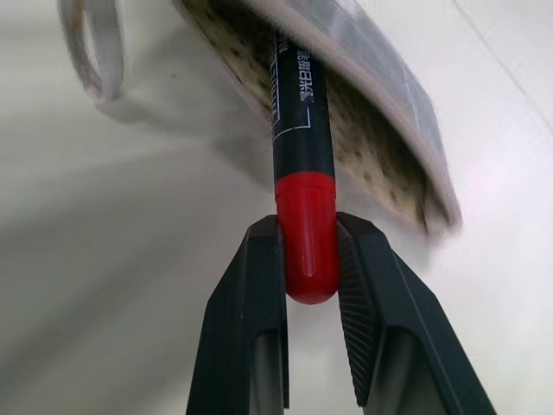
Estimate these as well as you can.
From the camera, how far is the red marker at column 301, row 146 in cm?

9.9 cm

Which one's nearer, pixel column 538, row 118 or pixel column 188, row 147?

pixel column 188, row 147

Estimate the distance that separates pixel column 336, row 244 and the red marker at column 301, row 146. In cm, please.

3.0 cm

Please tell me whether pixel column 479, row 36 or pixel column 299, row 224 is farther from the camera.

pixel column 479, row 36

